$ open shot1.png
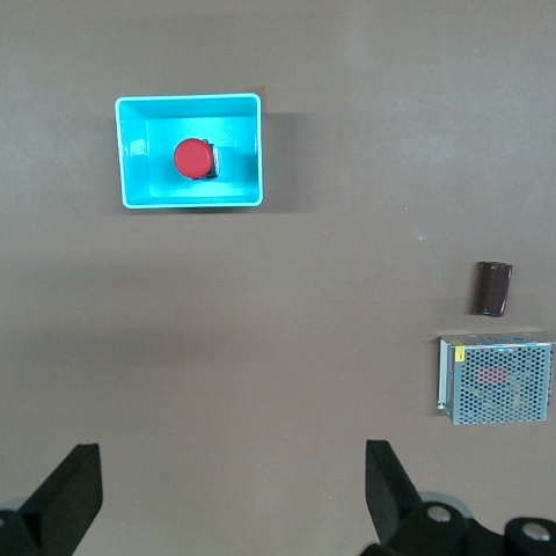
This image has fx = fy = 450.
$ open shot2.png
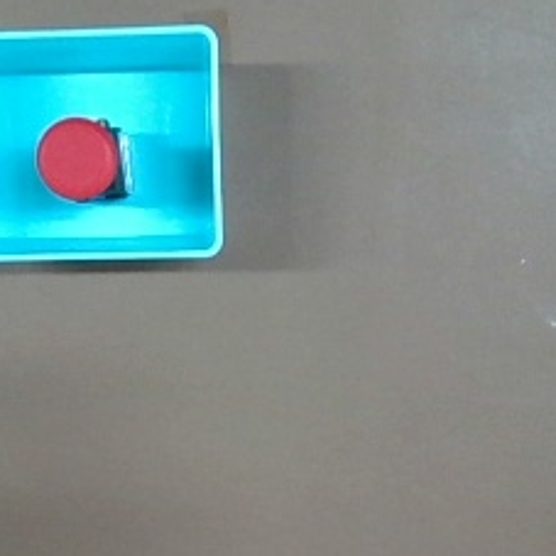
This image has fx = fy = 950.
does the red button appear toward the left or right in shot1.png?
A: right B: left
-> B
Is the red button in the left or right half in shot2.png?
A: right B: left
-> B
